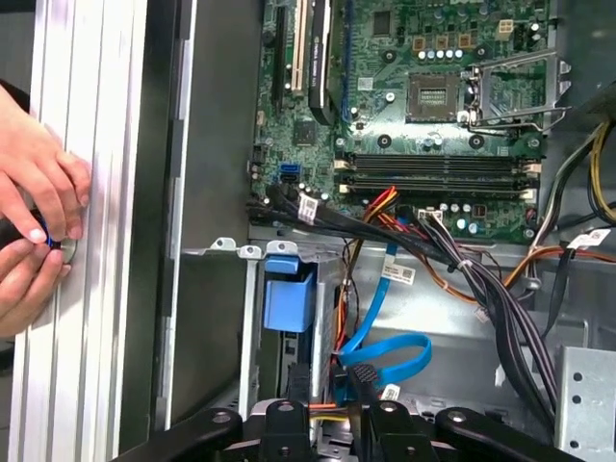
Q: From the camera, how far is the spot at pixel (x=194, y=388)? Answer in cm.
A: approximately 26.3 cm
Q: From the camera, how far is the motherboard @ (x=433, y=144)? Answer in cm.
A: approximately 32.1 cm
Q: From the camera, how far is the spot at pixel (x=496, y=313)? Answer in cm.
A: approximately 23.7 cm
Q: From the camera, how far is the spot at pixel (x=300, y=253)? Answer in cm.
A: approximately 20.7 cm
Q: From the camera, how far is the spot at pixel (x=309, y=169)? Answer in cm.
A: approximately 34.4 cm
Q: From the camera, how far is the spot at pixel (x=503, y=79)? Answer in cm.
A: approximately 30.8 cm
